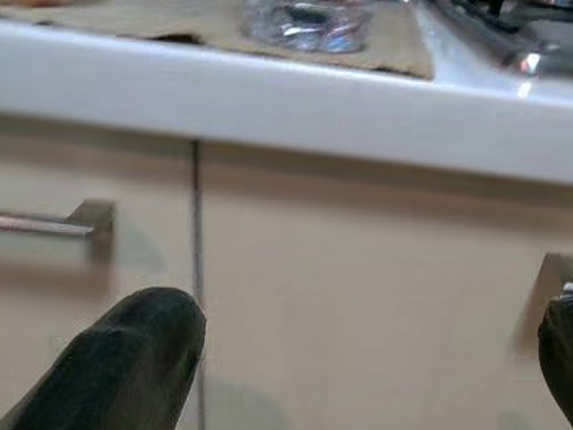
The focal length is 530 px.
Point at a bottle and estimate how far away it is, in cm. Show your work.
Location: (306, 4)
Edge pixels: (242, 5), (372, 5)
Size in the image = 372 - 242 = 130 px
Actual size ≈ 6.0 cm
Depth = focal length × actual size / size in the image = 530 × 6.0 / 130 = 24.5 cm
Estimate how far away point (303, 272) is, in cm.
28.3
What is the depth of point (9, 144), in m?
0.251
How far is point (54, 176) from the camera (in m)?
0.259
